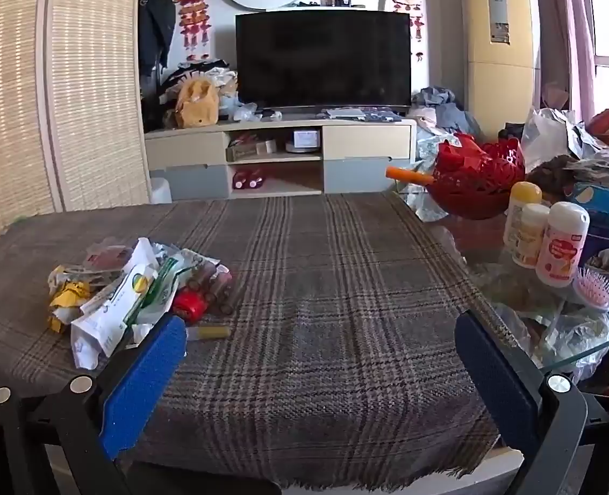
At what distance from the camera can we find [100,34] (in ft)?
2.62

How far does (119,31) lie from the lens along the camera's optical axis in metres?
0.88

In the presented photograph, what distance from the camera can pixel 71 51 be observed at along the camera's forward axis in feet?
2.30

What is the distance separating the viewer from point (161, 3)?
4.903 feet

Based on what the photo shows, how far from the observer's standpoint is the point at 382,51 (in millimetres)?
1714

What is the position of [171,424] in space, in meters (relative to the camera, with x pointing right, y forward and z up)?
(-0.111, 0.232, -0.149)

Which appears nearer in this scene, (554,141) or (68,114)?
(554,141)

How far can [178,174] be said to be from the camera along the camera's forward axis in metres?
1.65

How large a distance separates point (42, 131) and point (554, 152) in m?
1.27

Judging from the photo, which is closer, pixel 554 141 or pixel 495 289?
pixel 495 289

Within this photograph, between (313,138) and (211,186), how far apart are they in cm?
58.9

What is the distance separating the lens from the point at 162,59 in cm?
171.3

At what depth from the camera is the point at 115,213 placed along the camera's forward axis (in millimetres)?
651

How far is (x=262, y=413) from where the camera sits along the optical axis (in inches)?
9.13

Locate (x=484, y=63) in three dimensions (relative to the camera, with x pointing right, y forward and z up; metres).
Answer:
(1.033, 1.487, 1.046)

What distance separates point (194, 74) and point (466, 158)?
5.119ft

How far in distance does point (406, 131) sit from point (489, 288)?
1.34m

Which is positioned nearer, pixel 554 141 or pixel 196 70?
pixel 554 141

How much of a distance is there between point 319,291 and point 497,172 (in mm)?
360

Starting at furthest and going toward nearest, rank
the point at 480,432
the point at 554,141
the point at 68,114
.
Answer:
the point at 68,114 → the point at 554,141 → the point at 480,432

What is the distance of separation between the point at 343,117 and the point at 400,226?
46.46 inches

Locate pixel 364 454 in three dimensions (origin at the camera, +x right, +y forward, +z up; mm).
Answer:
(52, 257, -191)

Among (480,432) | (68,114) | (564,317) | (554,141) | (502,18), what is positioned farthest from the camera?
(502,18)
